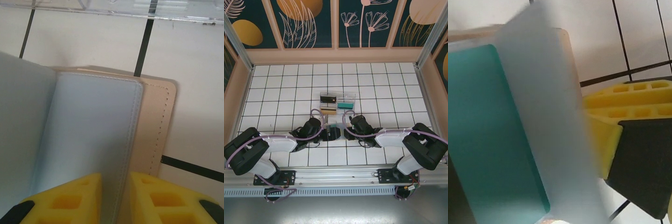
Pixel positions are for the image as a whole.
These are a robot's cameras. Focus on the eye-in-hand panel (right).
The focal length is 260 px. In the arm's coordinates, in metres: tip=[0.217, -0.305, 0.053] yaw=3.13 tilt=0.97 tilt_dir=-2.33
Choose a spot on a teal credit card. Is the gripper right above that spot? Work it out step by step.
Teal credit card: pixel (466, 144)
Going straight down, the gripper lands at: (500, 191)
Error right in the picture ≈ -0.018 m
Error up in the picture ≈ 0.021 m
Picture right, in the arm's axes = (cos(yaw), sin(yaw)) = (cos(3.13), sin(3.13)) = (-1.000, 0.012)
Picture up, in the arm's axes = (-sin(yaw), cos(yaw)) = (-0.012, -1.000)
Move = error right × picture right + error up × picture up = -0.018 × (-1.000, 0.012) + 0.021 × (-0.012, -1.000) = (0.018, -0.021) m
New position = tip + move = (0.217, -0.305) + (0.018, -0.021) = (0.235, -0.326) m
Length of the move = √(0.018² + (-0.021)²) = 0.028 m
Lined up (within 0.02 m)? 0.028 ≥ 0.02, so no
